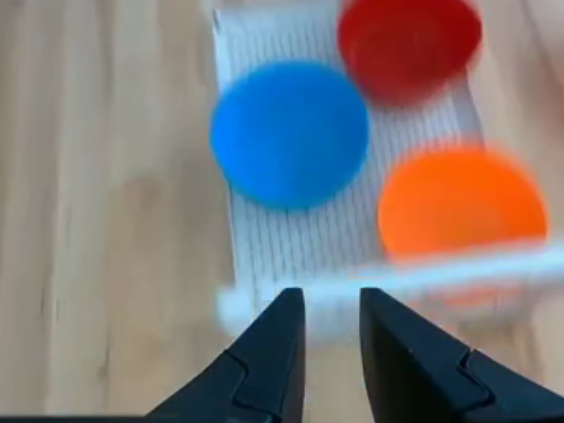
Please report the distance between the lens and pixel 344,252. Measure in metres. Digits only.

0.391

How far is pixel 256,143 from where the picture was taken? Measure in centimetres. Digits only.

41.8

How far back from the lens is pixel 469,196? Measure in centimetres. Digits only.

39.3

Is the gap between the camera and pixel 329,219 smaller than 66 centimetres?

Yes

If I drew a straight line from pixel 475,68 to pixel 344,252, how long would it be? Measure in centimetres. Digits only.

21.4

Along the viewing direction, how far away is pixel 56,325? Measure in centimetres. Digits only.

38.4

